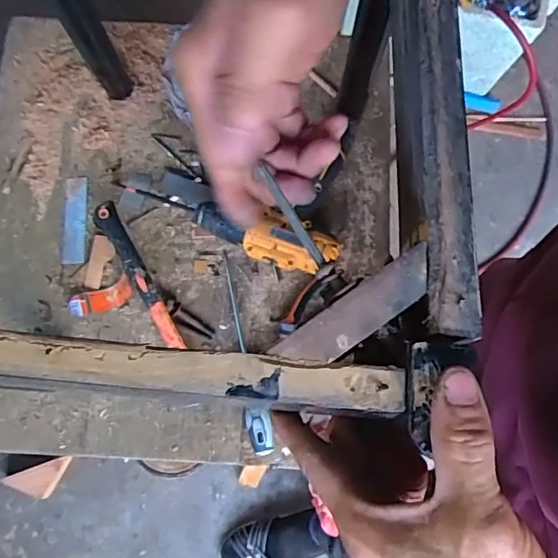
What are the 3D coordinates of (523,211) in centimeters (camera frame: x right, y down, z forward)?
(58.3, -16.2, 126.9)

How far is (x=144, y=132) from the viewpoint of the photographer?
73.8 cm

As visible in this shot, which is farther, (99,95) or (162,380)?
(99,95)

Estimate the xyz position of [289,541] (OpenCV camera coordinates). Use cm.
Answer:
(2.2, 51.9, 104.9)

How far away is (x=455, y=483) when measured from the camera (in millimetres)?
222

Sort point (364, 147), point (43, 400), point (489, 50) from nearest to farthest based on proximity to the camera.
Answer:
point (43, 400) < point (364, 147) < point (489, 50)

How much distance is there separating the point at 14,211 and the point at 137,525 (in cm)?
71.3

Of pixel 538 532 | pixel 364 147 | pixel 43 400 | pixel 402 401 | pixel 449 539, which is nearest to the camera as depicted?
pixel 449 539

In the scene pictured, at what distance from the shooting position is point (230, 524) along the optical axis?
1091mm

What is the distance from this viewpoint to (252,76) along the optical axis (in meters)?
0.226

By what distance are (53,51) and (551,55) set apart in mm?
1186

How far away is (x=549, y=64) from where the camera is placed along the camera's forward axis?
1.335 meters

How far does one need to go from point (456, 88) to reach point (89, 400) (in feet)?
1.831

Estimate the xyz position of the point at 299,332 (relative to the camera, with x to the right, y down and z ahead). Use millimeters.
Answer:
(10, 26, 254)

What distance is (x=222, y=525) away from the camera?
1.093 meters

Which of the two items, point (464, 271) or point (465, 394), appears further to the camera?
point (464, 271)

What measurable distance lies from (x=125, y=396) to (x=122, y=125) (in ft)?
1.213

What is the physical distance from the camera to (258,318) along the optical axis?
0.680 m

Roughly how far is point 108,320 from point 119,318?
1.3 cm

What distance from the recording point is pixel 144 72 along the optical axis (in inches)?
29.70

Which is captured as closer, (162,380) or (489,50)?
(162,380)

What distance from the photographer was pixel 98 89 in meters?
0.749

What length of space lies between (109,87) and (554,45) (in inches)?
45.68
